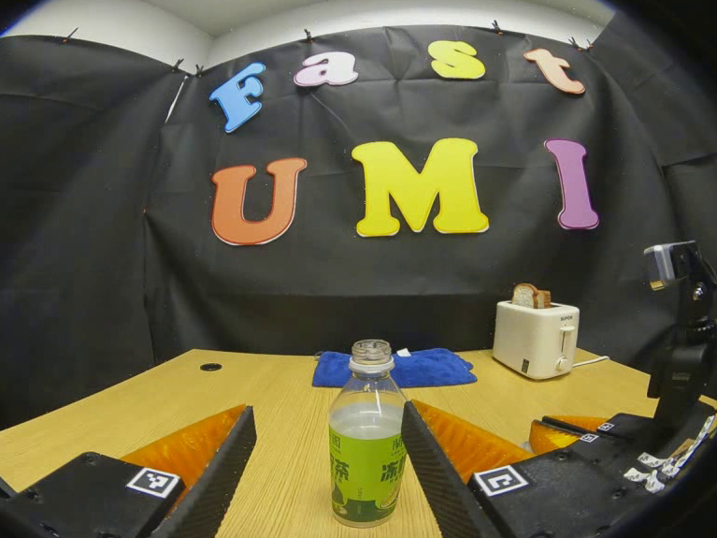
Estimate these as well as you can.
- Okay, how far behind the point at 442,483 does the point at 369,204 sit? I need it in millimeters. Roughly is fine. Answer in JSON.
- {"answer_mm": 650}
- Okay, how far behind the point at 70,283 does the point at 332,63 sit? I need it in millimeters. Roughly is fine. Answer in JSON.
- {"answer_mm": 299}
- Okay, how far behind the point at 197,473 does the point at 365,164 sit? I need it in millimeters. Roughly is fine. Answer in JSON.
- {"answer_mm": 666}
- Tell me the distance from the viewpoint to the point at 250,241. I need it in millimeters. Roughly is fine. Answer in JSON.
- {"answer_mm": 753}
